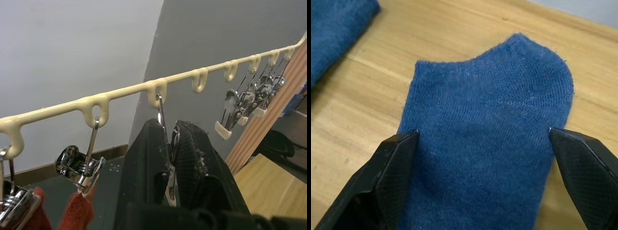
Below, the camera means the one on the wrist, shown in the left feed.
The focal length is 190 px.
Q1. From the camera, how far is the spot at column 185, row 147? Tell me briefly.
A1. Maybe 3.1 inches.

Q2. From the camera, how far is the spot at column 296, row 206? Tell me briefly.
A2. Maybe 15.6 inches.

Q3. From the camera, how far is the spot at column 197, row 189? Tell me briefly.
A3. Maybe 2.5 inches.

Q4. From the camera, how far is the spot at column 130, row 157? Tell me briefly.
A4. Maybe 2.9 inches.

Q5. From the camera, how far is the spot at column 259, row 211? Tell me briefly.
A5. Maybe 15.0 inches.

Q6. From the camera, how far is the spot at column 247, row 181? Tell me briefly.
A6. Maybe 17.3 inches.

